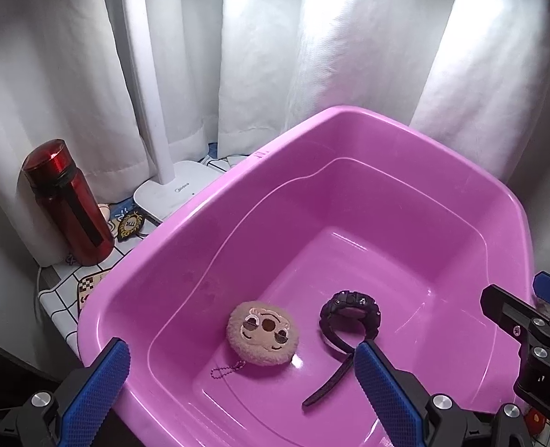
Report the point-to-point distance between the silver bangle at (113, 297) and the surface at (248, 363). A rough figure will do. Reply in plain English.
I don't see a silver bangle.
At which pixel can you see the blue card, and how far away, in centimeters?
I don't see a blue card.
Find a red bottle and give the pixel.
(69, 204)
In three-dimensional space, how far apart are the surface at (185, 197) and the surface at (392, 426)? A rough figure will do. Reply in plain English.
42 centimeters
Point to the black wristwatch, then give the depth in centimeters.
(351, 312), 29 centimeters
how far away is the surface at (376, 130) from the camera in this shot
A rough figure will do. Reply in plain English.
Its depth is about 31 centimeters.
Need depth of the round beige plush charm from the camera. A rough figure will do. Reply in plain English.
Estimated at 26 centimeters.
